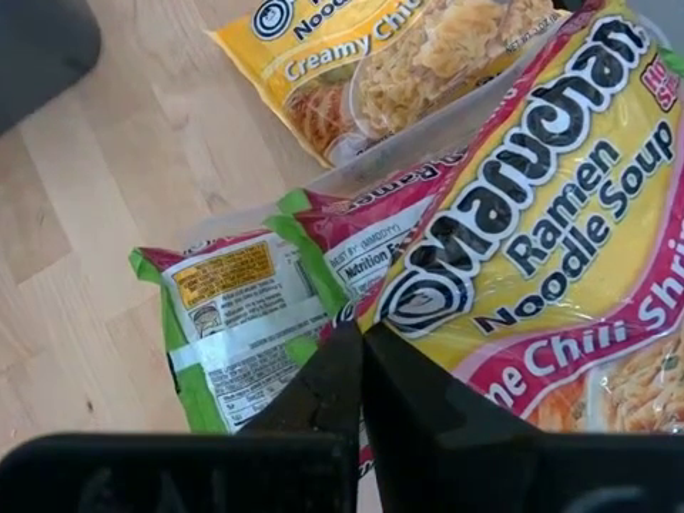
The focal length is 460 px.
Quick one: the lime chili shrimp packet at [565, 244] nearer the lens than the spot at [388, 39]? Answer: Yes.
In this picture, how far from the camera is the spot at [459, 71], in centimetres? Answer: 21.4 cm.
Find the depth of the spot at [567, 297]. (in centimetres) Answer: 11.6 cm.
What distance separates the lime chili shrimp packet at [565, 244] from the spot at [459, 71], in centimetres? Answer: 12.8 cm.
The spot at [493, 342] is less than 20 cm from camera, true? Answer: Yes.
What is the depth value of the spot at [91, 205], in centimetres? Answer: 27.4 cm.
